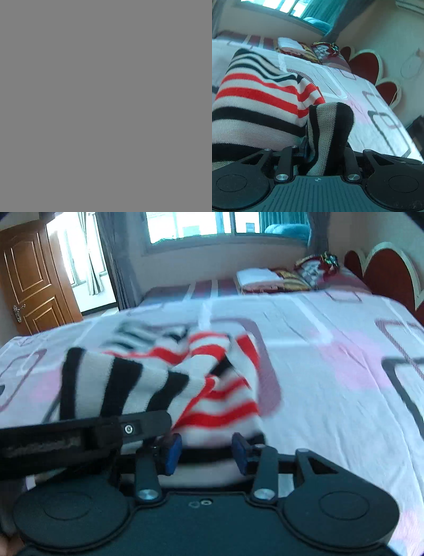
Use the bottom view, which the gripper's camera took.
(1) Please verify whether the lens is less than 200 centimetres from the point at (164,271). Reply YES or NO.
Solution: YES
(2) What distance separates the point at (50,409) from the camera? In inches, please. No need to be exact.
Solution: approximately 10 inches
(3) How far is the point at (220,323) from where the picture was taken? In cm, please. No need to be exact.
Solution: approximately 37 centimetres
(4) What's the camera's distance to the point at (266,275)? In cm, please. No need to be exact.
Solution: approximately 115 centimetres
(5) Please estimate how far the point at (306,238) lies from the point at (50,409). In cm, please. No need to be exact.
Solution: approximately 228 centimetres
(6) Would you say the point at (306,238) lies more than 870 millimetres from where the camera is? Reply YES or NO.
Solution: YES
